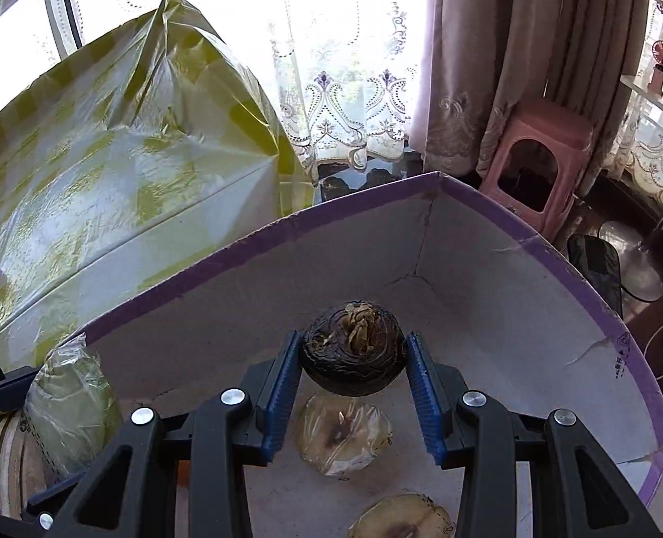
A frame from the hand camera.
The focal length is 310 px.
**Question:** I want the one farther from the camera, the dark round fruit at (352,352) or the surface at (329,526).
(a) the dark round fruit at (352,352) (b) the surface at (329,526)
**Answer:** (b)

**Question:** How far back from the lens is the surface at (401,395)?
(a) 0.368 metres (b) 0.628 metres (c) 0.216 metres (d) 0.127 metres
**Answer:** (c)

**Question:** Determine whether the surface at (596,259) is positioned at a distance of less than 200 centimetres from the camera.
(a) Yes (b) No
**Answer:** (a)

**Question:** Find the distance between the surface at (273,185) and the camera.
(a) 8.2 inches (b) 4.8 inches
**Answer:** (a)

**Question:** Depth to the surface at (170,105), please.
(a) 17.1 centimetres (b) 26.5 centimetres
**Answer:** (b)

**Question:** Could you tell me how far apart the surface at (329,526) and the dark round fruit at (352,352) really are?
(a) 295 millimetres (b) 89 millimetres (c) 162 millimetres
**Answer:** (c)

